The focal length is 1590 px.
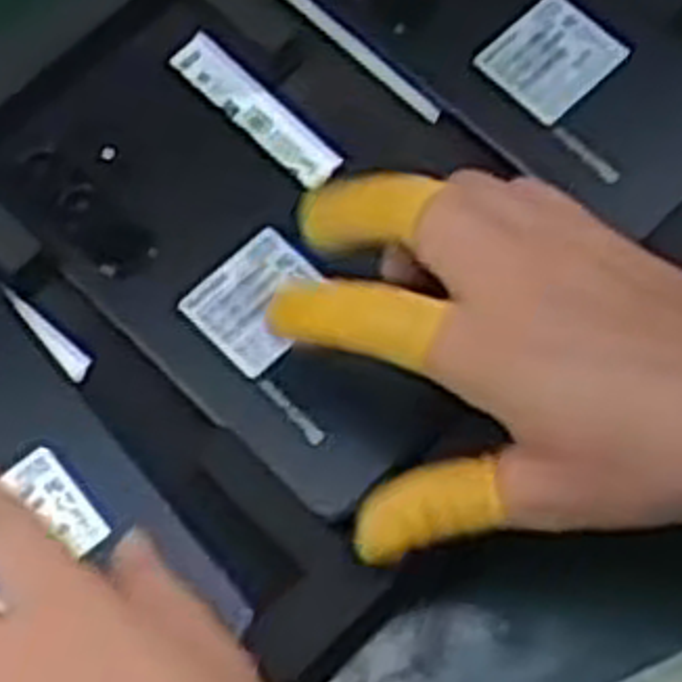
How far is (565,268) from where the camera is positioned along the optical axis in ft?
1.427

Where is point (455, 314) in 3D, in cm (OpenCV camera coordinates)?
(3.1, -0.7, 42.9)

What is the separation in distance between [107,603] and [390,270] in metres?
0.138

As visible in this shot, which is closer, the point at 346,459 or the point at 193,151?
the point at 346,459

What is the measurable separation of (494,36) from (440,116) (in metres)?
0.033

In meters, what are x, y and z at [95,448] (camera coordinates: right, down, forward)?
(-0.076, 0.033, 0.493)

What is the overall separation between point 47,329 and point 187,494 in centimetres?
7.5

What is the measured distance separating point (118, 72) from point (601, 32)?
0.166 metres

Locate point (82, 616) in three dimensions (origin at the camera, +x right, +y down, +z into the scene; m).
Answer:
(-0.062, 0.066, 0.386)

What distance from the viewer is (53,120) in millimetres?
531

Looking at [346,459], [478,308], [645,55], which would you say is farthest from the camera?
[645,55]

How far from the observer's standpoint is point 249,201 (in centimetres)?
52.5

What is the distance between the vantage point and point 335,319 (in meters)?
0.437

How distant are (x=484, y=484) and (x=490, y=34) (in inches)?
6.91

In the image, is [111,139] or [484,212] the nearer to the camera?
[484,212]

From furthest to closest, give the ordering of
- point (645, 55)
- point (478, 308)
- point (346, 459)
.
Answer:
point (645, 55), point (346, 459), point (478, 308)

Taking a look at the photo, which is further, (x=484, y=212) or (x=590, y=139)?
(x=590, y=139)

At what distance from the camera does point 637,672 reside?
49.1 cm

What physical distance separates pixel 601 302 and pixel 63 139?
0.200 meters

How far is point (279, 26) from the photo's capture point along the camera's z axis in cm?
54.8

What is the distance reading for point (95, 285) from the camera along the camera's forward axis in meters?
0.513

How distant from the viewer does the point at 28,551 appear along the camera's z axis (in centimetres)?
39.7

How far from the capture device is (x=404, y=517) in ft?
1.457
